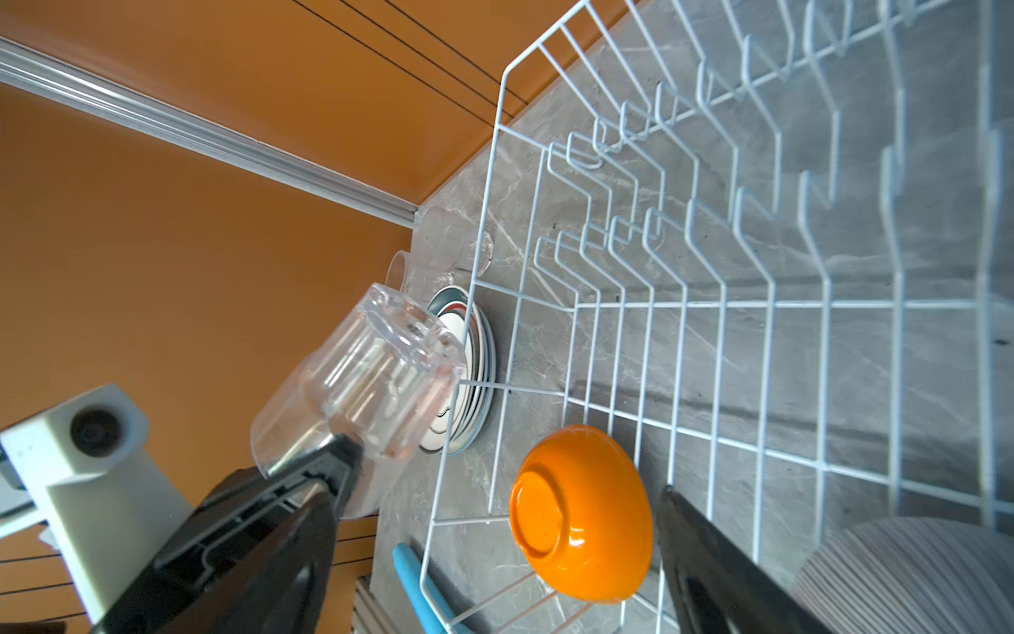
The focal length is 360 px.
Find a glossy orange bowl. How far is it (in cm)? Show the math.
Position in the image: (579, 498)
Edge pixels: (527, 557), (641, 482)
Size in pixels = √((641 − 527)² + (557 − 482)²) = 136 px
True size ≈ 9.4 cm
Distance = focal length × true size ÷ size in pixels = 360 × 9.4 ÷ 136 = 24.9 cm
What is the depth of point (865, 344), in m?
0.194
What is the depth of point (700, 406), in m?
0.254
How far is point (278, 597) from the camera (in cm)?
7.2
